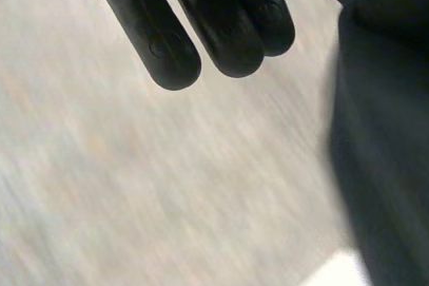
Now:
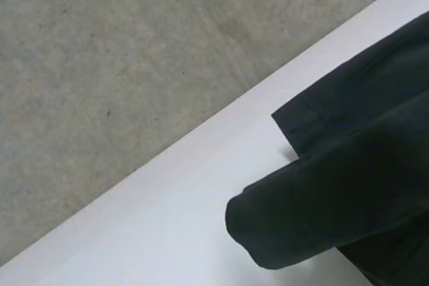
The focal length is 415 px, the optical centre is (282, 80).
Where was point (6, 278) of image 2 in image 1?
out of view
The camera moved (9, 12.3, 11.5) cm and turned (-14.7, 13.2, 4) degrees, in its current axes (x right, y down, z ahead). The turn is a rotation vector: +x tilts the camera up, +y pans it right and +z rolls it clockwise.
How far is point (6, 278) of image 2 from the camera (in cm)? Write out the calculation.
Match in image 1: out of view, so can't triangulate
Depth by eye ≈ 58.9 cm
